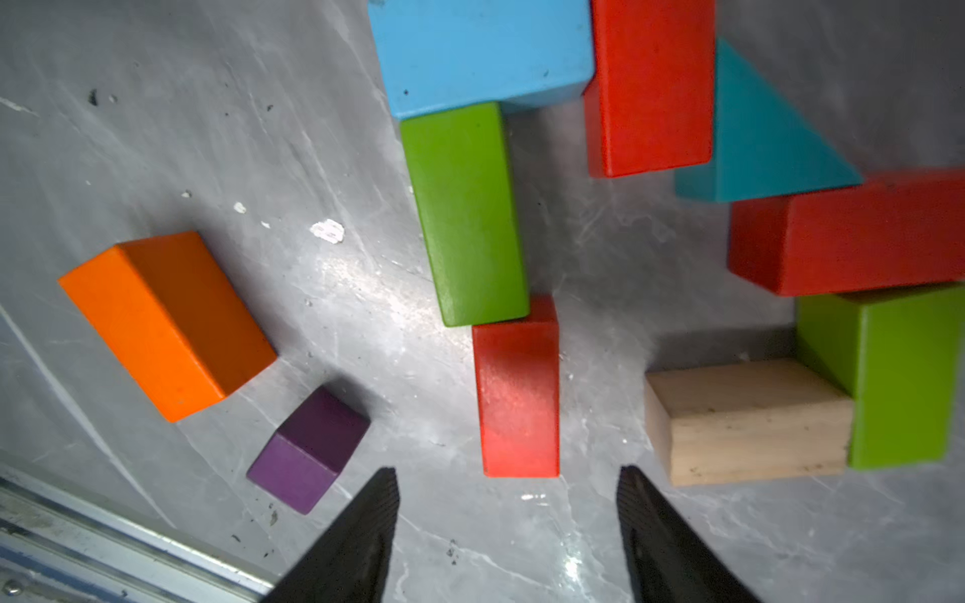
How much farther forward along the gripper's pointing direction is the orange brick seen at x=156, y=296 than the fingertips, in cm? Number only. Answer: 4.2
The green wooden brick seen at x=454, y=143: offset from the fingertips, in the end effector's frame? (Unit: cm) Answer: left 1.2, up 8.1, forward 4.2
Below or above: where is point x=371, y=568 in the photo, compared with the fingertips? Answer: below
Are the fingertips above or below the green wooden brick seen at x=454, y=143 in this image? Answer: below
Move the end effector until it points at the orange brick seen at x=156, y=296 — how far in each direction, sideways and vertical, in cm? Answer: left 11.9, up 3.5
